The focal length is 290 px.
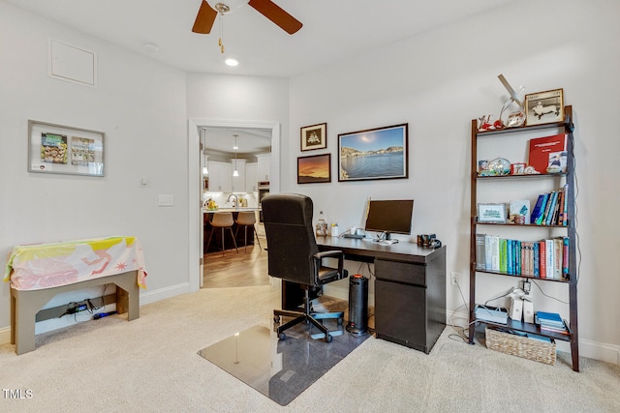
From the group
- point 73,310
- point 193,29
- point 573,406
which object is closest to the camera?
point 573,406

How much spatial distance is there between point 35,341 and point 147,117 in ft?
7.32

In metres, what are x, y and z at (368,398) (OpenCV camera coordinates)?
(0.33, 1.07, 1.59)

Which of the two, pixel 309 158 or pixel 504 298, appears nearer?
pixel 504 298

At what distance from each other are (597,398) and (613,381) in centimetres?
29

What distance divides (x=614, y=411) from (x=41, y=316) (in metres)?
3.94

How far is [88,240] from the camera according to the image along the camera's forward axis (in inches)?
101

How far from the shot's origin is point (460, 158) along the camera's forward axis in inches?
97.6

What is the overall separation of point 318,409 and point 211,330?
4.24ft

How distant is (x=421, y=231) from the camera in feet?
8.80

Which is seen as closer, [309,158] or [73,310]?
[73,310]

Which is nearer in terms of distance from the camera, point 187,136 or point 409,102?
point 409,102

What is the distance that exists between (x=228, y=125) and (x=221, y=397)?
9.43 feet

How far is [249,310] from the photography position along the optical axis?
9.45ft

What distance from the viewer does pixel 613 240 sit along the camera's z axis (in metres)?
1.93

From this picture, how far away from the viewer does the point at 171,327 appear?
8.21 ft

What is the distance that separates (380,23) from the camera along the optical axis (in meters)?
2.56

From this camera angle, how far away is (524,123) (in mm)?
2080

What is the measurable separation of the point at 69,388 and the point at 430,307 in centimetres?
237

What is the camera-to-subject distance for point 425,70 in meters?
2.67

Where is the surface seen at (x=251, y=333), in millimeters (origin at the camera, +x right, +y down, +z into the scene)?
(-489, 1059, 2379)

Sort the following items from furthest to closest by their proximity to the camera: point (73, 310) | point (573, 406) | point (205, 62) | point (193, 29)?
point (205, 62) > point (73, 310) > point (193, 29) > point (573, 406)

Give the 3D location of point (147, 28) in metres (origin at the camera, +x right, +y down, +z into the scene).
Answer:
(-1.48, -1.62, 2.60)
